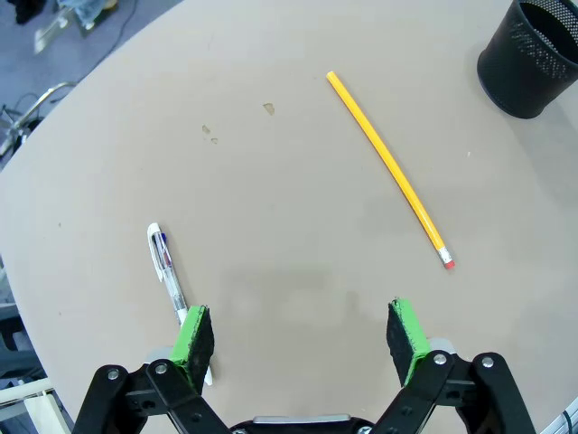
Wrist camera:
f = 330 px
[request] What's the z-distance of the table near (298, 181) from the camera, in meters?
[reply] 0.255 m
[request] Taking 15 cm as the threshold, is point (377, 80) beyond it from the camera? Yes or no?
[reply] yes
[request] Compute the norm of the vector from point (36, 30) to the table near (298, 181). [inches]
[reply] 102.7 in
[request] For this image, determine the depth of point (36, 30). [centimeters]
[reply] 153.7 cm
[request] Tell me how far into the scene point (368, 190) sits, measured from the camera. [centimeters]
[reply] 24.7 cm
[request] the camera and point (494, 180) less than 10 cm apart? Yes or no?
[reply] no
